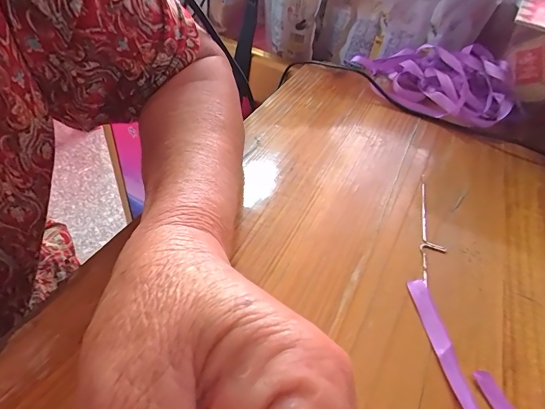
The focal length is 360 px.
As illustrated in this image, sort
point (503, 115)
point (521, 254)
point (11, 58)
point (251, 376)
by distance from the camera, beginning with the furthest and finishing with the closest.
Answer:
point (503, 115)
point (521, 254)
point (11, 58)
point (251, 376)

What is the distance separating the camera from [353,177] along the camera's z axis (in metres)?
0.277

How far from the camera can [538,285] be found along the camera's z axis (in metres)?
0.224

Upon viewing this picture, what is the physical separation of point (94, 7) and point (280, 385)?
202 millimetres

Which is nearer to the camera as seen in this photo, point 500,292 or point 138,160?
point 500,292

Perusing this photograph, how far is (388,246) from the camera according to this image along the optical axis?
236 millimetres

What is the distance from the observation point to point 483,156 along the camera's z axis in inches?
12.79

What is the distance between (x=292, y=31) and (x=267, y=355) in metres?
0.484

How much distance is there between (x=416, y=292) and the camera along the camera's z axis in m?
0.208

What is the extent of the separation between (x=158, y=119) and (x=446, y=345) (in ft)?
0.683

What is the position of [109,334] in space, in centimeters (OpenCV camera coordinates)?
(-4.0, 3.2, 8.9)

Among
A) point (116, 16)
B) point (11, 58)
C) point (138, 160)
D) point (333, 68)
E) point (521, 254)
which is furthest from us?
point (138, 160)

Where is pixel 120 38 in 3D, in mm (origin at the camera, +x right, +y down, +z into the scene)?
(-87, -94, 205)

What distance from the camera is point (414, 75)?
38.6 centimetres

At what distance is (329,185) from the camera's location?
0.884ft

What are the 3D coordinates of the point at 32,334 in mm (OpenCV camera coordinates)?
(-116, 63, 174)

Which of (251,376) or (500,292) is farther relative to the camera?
(500,292)

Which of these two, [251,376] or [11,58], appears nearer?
[251,376]

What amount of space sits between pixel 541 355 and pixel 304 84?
30.9 cm

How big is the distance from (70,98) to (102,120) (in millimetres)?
34

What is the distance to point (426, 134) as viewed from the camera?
1.106 ft

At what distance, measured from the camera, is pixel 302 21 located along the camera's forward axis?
0.476 m
